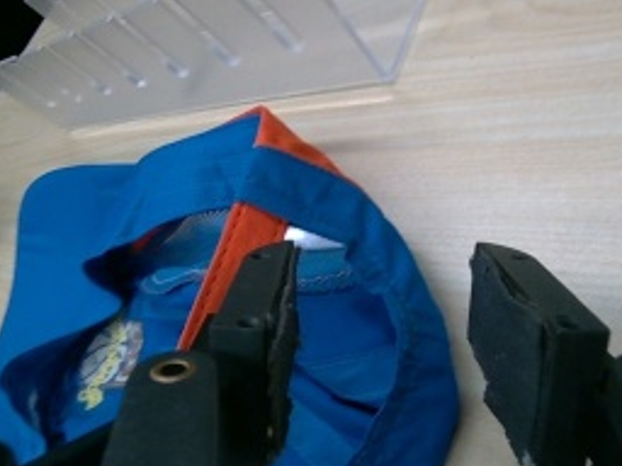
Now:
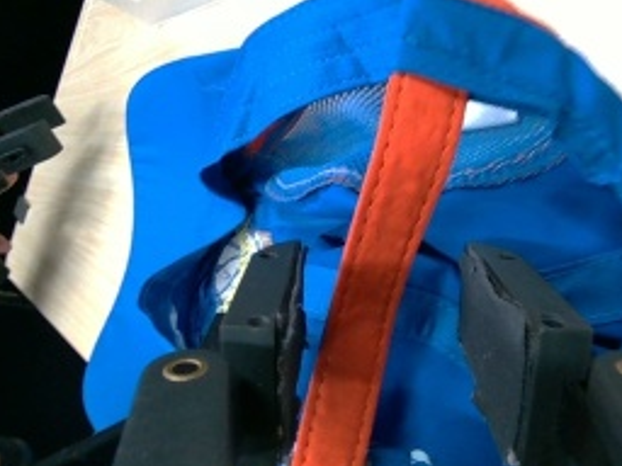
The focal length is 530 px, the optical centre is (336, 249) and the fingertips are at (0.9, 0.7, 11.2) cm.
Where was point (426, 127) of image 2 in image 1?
[255, 242]
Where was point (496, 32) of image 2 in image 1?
[314, 183]
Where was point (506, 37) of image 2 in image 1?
[321, 187]
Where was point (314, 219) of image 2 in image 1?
[178, 312]
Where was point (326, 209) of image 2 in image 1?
[186, 303]
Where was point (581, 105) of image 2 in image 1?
[370, 238]
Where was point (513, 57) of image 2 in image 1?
[325, 200]
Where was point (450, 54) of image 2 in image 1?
[279, 193]
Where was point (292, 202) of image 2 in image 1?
[161, 296]
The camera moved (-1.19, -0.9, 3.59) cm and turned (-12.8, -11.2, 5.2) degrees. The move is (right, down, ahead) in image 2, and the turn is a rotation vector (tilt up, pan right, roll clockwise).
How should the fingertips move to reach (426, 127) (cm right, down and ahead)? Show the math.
In image 1: (255, 242)
Lens distortion: small
With the camera's turn undone = (255, 242) rotated by (12.8, 11.2, -5.2) degrees = (353, 125)
Parallax in x = 353 − 426 = -73 px
Pixels from centre = 353 − 336 = 17 px
Depth = (focal length × move right − pixels from centre × move ahead) ÷ parallax = (530 × (-1.19) − 17 × 3.59) ÷ (-73) = (-630.7 − 61.03) ÷ (-73) = -691.73 ÷ (-73) = 9.5 cm
Right of the camera = (x − centre x) × depth ÷ focal length = (426 − 336) × 9.5 ÷ 530 = 1.6 cm
Down from the camera = (y − centre y) × depth ÷ focal length = (127 − 249) × 9.5 ÷ 530 = -2.2 cm
Offset = (right, down, depth) − fingertips = (1.6, -2.2, 9.5) − (0.9, 0.7, 11.2) = (0.7, -2.9, -1.7) cm
Between the fingers? no
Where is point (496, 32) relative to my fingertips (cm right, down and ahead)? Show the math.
In image 1: (314, 183)
Lens distortion: small
With the camera's turn undone = (314, 183) rotated by (12.8, 11.2, -5.2) degrees = (408, 53)
Parallax in x = 408 − 496 = -88 px
Pixels from centre = 408 − 336 = 72 px
Depth = (focal length × move right − pixels from centre × move ahead) ÷ parallax = (530 × (-1.19) − 72 × 3.59) ÷ (-88) = (-630.7 − 258.48) ÷ (-88) = -889.18 ÷ (-88) = 10.1 cm
Right of the camera = (x − centre x) × depth ÷ focal length = (496 − 336) × 10.1 ÷ 530 = 3.0 cm
Down from the camera = (y − centre y) × depth ÷ focal length = (32 − 249) × 10.1 ÷ 530 = -4.1 cm
Offset = (right, down, depth) − fingertips = (3.0, -4.1, 10.1) − (0.9, 0.7, 11.2) = (2.1, -4.8, -1.1) cm
Between the fingers? no
